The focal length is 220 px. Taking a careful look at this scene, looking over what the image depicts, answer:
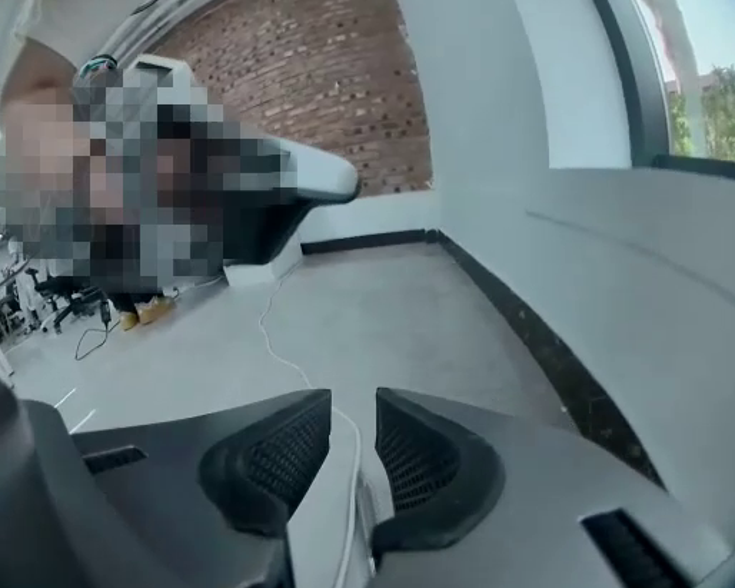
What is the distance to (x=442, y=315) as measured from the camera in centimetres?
61.8

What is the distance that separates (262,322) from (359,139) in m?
1.243

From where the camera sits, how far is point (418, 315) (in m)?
0.639

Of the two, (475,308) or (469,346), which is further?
(475,308)

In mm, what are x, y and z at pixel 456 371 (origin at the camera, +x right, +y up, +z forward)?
(185, -160, 425)

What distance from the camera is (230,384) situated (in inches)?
18.06

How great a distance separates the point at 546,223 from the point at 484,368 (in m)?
0.308

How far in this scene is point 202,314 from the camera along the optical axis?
855 mm

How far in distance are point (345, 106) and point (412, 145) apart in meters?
0.504

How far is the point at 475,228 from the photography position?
71.8 centimetres

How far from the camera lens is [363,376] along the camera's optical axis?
0.451 m

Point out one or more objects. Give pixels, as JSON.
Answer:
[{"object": "cable", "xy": [268, 334]}]

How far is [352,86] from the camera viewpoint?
103.7 centimetres

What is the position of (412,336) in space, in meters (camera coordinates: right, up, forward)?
(0.116, -0.111, 0.554)

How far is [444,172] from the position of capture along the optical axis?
1012mm

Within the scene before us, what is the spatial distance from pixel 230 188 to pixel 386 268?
3.186ft

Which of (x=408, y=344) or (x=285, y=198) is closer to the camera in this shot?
(x=285, y=198)
